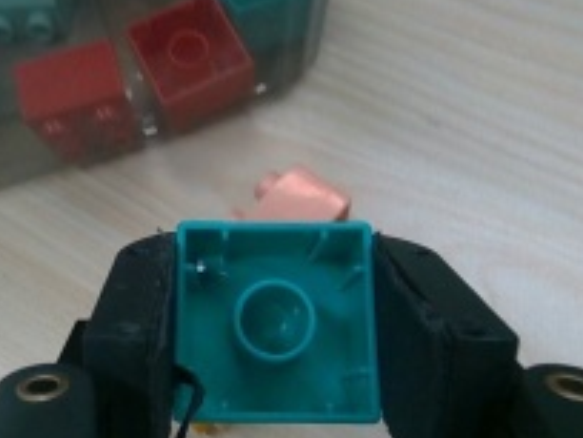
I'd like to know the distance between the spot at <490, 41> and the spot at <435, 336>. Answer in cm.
18.3 cm.
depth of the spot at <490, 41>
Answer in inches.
9.2 in.
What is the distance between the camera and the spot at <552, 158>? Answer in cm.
21.2 cm.
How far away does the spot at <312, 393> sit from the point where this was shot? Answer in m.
0.098 m.
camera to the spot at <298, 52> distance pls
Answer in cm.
20.3 cm.
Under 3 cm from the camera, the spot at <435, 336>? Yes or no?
No.
